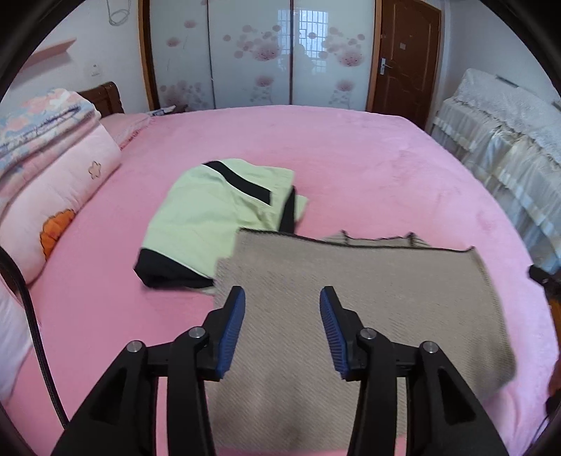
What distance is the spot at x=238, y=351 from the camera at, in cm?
roughly 24 cm
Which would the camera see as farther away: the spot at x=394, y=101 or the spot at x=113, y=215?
the spot at x=394, y=101
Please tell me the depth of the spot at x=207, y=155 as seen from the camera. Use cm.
roughly 64 cm
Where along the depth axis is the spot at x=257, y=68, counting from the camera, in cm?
roughly 138 cm
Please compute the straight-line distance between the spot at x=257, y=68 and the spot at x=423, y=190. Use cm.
roughly 166 cm
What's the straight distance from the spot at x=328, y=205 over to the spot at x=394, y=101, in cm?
roughly 254 cm
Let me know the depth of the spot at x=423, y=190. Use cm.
roughly 50 cm
